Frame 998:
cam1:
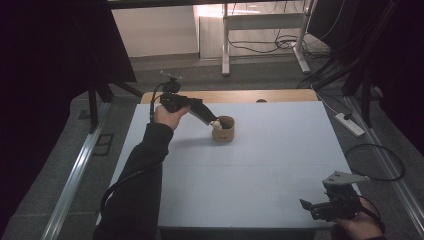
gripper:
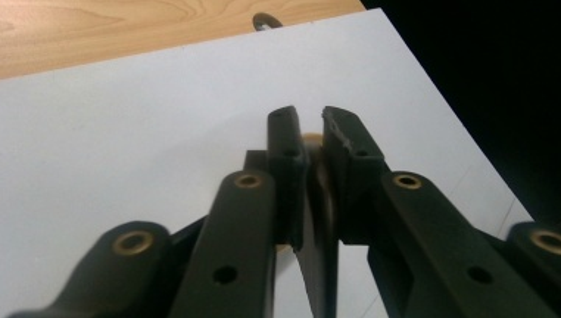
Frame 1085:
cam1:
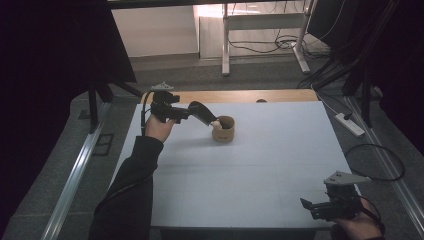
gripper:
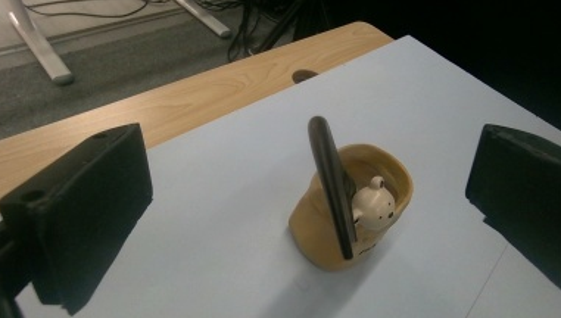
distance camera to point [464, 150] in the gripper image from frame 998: 50 cm
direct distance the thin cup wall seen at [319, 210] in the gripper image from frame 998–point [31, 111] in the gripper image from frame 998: 22 cm
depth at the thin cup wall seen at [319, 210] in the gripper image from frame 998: 9 cm
